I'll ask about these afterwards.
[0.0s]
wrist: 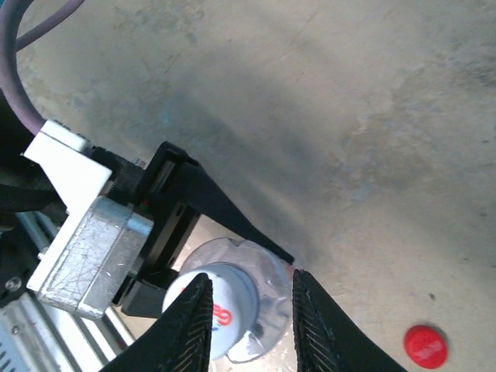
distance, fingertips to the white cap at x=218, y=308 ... 0.9 inches
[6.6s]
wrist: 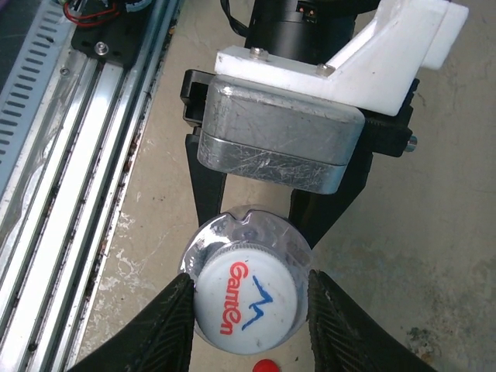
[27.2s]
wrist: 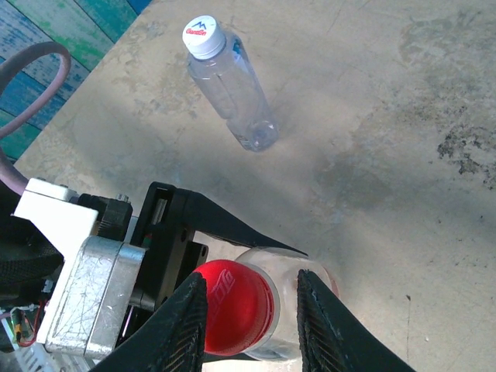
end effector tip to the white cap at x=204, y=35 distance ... 8.5 inches
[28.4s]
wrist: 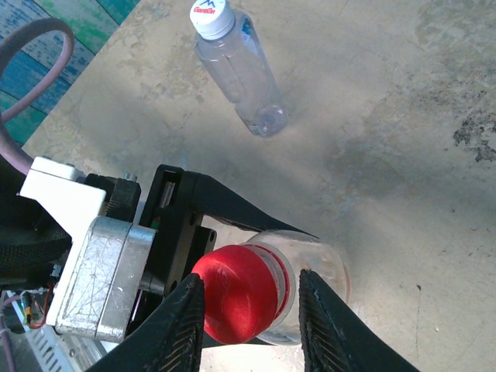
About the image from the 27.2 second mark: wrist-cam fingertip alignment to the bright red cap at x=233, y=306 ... Left: 0.3 inches, then down: 0.5 inches
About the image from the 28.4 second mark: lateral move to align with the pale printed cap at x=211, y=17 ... Left: 1.3 inches
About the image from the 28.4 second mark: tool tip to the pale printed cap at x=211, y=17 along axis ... 7.6 inches
